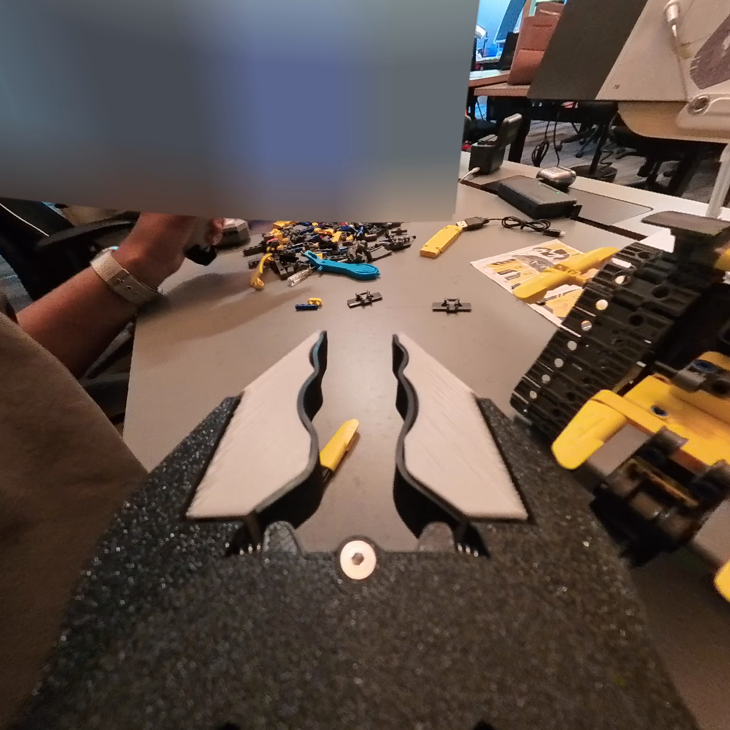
Estimate the distance from the camera to the spot at pixel column 625, row 292. Use inches. Approximately 5.6 inches
please estimate depth for the spot at pixel column 491, row 692
Use inches. Approximately 1.5 inches
Does the spot at pixel column 381, row 308 lie beyond 5 inches of the camera? (yes/no) Yes
Quick check: how far is the spot at pixel column 491, row 692 from the spot at pixel column 302, row 517? Use inches. Approximately 1.8 inches
What depth does the camera see the spot at pixel column 691, row 99 at? Use inches. Approximately 9.2 inches
What's the camera depth reading for the spot at pixel column 302, row 517? Use inches. Approximately 2.9 inches
